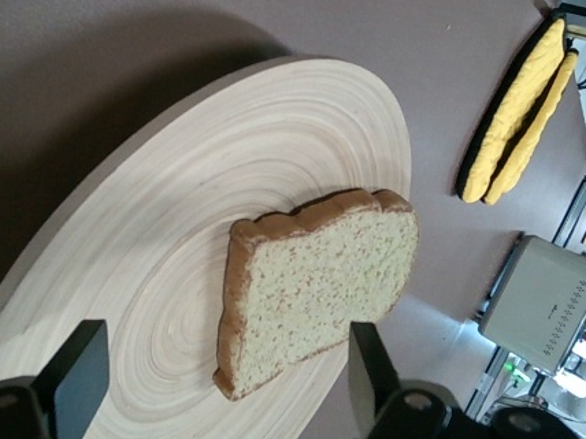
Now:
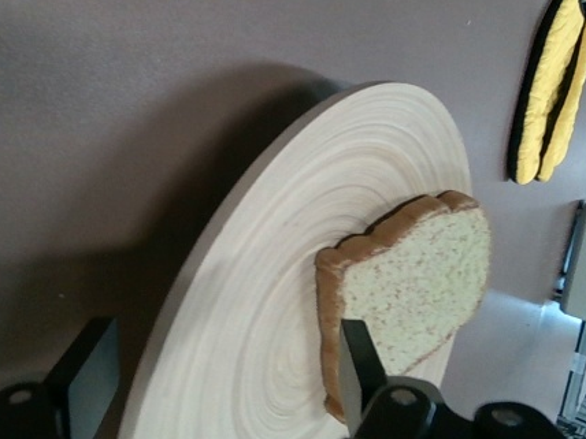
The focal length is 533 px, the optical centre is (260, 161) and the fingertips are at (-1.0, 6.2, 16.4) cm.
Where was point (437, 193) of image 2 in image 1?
[373, 189]
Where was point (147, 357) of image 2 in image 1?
[2, 288]
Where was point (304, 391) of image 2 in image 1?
[194, 359]
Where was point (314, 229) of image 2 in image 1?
[234, 196]
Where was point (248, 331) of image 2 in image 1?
[140, 286]
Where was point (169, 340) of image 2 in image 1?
[34, 274]
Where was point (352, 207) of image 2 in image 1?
[281, 183]
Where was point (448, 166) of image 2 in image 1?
[390, 164]
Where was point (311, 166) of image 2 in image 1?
[240, 128]
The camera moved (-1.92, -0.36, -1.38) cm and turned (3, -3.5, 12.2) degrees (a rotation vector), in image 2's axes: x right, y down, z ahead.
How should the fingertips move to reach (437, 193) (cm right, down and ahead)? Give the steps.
Match in image 1: (373, 189)
Lens distortion: small
With the camera's turn undone = (373, 189) rotated by (-3, 3.5, -12.2) degrees = (414, 189)
Disparity in x = 414 - 437 = -23 px
Pixels from centre = 414 - 260 = 154 px
Depth = (focal length × move right - pixels from centre × move ahead) / disparity = (533 × (-1.92) - 154 × (-1.38)) / (-23) = (-1023.36 - (-212.52)) / (-23) = -810.84 / (-23) = 35.3 cm
Right of the camera = (x - centre x) × depth / focal length = (437 - 260) × 35.3 / 533 = 11.7 cm
Down from the camera = (y - centre y) × depth / focal length = (193 - 161) × 35.3 / 533 = 2.1 cm
Offset = (right, down, depth) - fingertips = (11.7, 2.1, 35.3) - (-1.0, 6.2, 16.4) = (12.7, -4.1, 18.9) cm
Between the fingers? no
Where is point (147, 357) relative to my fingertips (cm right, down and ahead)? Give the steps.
Match in image 1: (2, 288)
Lens distortion: small
With the camera's turn undone = (2, 288) rotated by (-3, 3.5, -12.2) degrees = (72, 362)
Disparity in x = 72 - 147 = -75 px
Pixels from centre = 72 - 260 = -188 px
Depth = (focal length × move right - pixels from centre × move ahead) / disparity = (533 × (-1.92) - (-188) × (-1.38)) / (-75) = (-1023.36 - 259.44) / (-75) = -1282.8 / (-75) = 17.1 cm
Right of the camera = (x - centre x) × depth / focal length = (147 - 260) × 17.1 / 533 = -3.6 cm
Down from the camera = (y - centre y) × depth / focal length = (357 - 161) × 17.1 / 533 = 6.3 cm
Offset = (right, down, depth) - fingertips = (-3.6, 6.3, 17.1) - (-1.0, 6.2, 16.4) = (-2.6, 0.1, 0.7) cm
Between the fingers? maybe
